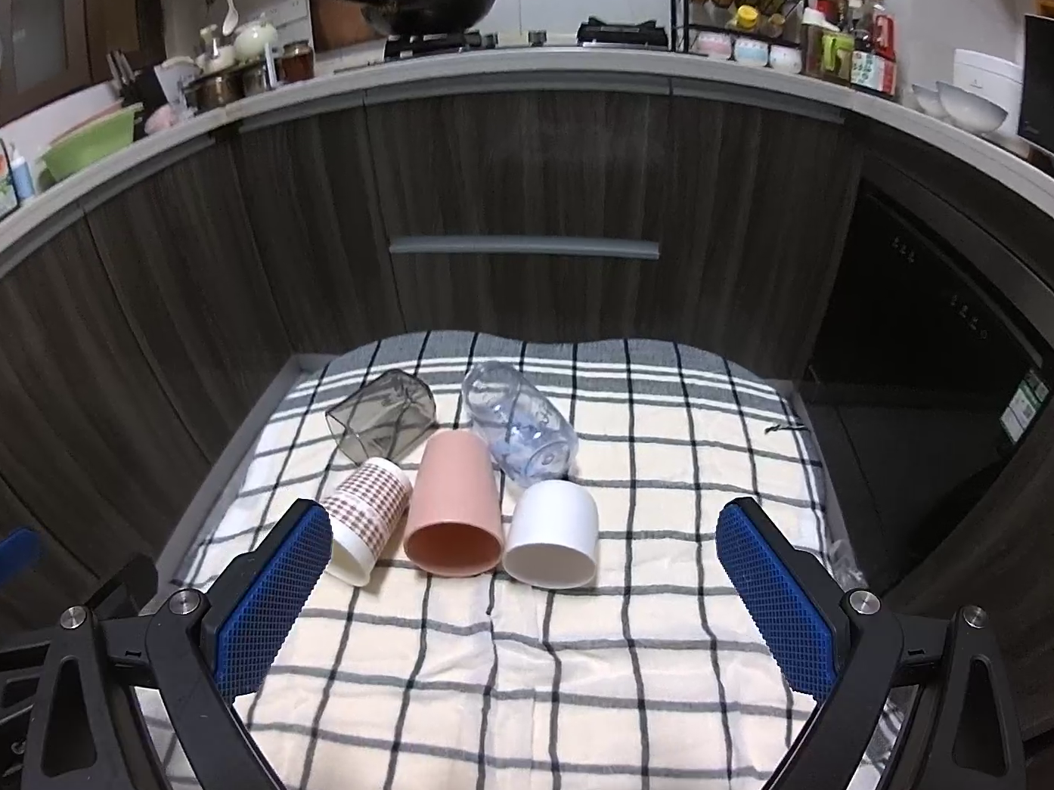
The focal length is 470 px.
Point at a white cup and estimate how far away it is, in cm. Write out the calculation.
Pixel: (556, 527)
Edges: (508, 532), (597, 536)
Size in the image = √((597 − 508)² + (536 − 532)²) = 89 px
Real size ≈ 6.3 cm
Distance = focal length × real size / size in the image = 470 × 6.3 / 89 = 33.3 cm
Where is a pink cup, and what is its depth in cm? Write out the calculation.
Pixel: (463, 540)
Edges: (410, 503), (499, 503)
Size in the image = 499 − 410 = 89 px
Real size ≈ 6.6 cm
Distance = focal length × real size / size in the image = 470 × 6.6 / 89 = 34.9 cm
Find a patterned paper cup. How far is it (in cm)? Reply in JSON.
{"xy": [367, 503], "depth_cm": 33.3}
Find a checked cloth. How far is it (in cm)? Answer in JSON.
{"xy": [631, 701], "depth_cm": 25.2}
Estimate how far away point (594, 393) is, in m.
0.50
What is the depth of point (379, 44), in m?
1.16
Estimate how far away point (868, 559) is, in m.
0.62
